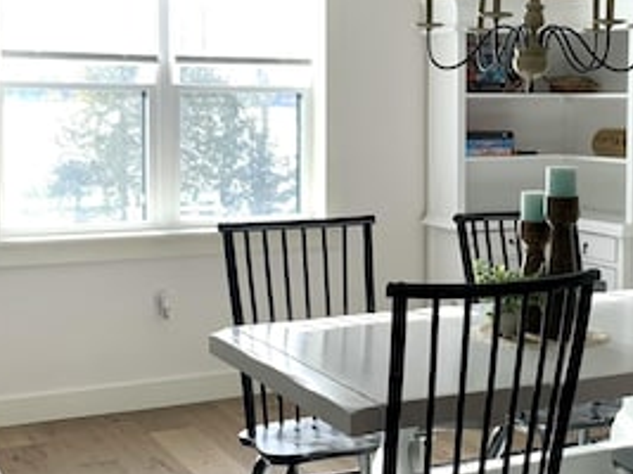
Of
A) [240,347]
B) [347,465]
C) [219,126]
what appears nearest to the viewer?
[240,347]

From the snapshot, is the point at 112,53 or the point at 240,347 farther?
the point at 112,53

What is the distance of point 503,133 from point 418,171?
453 mm

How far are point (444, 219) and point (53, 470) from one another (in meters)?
2.08

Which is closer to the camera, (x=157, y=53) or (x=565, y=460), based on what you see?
(x=565, y=460)

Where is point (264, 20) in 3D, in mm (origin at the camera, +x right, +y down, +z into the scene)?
(-231, -981, 5395)

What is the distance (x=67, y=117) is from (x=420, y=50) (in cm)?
166

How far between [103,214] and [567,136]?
232 centimetres

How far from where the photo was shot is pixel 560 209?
298 cm

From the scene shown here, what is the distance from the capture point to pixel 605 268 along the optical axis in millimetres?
5232

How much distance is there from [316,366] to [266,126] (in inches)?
109

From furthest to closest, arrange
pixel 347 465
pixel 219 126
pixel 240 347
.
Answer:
1. pixel 219 126
2. pixel 347 465
3. pixel 240 347

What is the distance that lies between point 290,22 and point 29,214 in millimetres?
1419

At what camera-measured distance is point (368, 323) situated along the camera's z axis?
3374 millimetres

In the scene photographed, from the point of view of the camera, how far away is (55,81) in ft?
16.6

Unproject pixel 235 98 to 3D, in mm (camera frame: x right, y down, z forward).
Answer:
(-354, -621, 5368)

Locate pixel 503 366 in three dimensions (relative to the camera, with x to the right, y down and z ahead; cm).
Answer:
(44, 30, 275)

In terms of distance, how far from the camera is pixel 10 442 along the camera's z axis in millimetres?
4842

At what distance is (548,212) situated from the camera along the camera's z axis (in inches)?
118

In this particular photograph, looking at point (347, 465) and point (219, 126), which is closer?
point (347, 465)

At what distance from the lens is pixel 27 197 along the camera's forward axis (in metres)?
5.09

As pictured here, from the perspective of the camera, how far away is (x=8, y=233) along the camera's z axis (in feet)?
16.6

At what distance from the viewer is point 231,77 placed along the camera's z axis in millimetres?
5338
